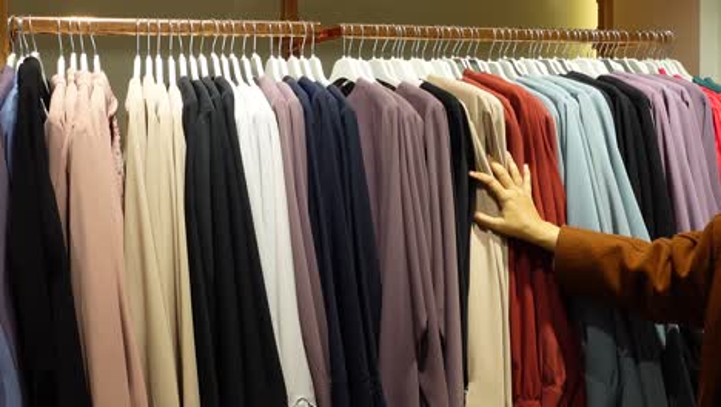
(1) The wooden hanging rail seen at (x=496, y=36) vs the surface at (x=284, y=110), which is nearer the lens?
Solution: the surface at (x=284, y=110)
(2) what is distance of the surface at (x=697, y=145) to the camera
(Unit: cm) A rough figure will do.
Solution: roughly 280 centimeters
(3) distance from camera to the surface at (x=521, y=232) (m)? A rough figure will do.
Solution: roughly 2.54 meters
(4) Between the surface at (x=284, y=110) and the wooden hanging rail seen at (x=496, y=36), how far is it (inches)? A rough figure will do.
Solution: roughly 32 inches
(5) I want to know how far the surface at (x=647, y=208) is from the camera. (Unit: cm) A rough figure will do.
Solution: roughly 269 centimeters
